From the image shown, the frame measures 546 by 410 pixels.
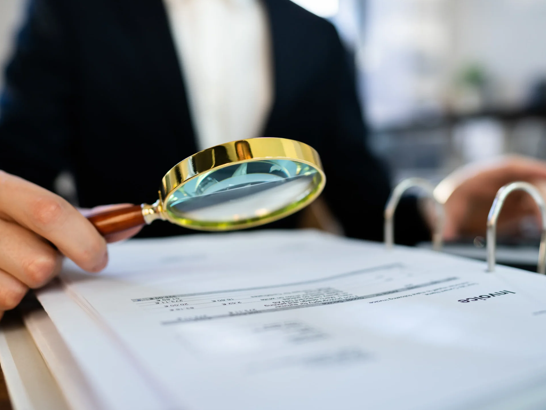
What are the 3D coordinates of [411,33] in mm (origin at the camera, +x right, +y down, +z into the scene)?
(917, -1136, 3070)

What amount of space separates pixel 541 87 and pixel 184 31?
1.94m

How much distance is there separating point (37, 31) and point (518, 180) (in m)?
0.92

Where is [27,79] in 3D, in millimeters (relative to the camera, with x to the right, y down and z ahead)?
(-467, -238, 906)

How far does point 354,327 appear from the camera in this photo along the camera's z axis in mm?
231

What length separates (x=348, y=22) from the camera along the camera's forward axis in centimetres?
328

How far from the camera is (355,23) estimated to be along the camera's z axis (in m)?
3.28

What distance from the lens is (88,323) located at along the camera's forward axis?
26 centimetres

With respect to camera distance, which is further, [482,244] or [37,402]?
[482,244]

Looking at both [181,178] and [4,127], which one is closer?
[181,178]

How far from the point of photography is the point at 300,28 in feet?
3.64

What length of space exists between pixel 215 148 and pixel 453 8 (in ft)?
9.90

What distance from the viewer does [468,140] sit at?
8.92ft

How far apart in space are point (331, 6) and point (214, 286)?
327 cm

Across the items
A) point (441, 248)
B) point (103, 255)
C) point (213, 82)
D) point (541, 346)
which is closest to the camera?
point (541, 346)

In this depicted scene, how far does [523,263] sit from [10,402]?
38 centimetres

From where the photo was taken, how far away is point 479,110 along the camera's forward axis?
2612mm

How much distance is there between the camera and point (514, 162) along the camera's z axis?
2.15 feet

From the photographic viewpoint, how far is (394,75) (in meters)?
3.17

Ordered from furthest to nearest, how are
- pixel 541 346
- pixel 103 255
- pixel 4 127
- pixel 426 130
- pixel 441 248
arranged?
pixel 426 130 → pixel 4 127 → pixel 441 248 → pixel 103 255 → pixel 541 346

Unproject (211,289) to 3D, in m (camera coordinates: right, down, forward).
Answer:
(-0.04, 0.06, 0.32)

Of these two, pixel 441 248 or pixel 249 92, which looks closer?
pixel 441 248

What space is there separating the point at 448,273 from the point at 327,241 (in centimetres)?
21
